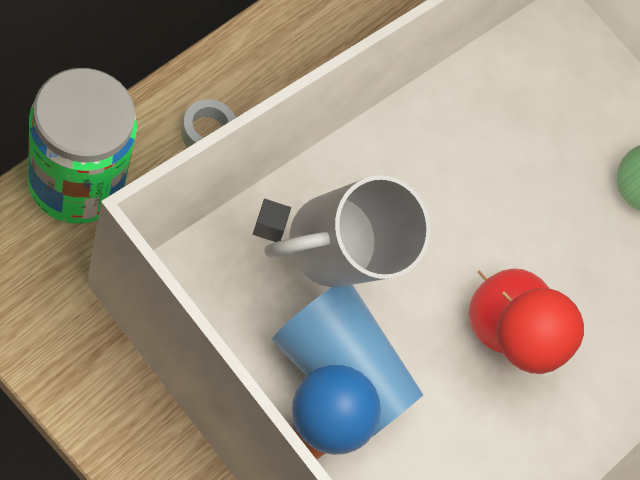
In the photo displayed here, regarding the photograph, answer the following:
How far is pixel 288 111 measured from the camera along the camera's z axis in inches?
33.90

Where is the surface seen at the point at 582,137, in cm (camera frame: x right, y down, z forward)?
(25.6, -10.0, 108.9)

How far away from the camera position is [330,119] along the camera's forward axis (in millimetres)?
973

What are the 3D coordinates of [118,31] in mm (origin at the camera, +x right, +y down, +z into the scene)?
(-293, -304, 1628)

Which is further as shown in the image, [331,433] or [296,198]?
[296,198]

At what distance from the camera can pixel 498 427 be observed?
0.954m

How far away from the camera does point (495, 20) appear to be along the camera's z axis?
1090 mm

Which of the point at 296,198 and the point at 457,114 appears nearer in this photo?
the point at 296,198

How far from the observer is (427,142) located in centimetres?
104.3

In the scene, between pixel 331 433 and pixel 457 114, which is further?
pixel 457 114

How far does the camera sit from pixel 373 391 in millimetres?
827

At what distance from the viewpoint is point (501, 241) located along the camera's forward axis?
1.023 meters

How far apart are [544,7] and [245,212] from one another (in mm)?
399

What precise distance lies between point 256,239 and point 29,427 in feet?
2.309

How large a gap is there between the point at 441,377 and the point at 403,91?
27.8 centimetres

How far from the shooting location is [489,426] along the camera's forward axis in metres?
0.952

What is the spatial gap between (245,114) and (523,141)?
14.04 inches
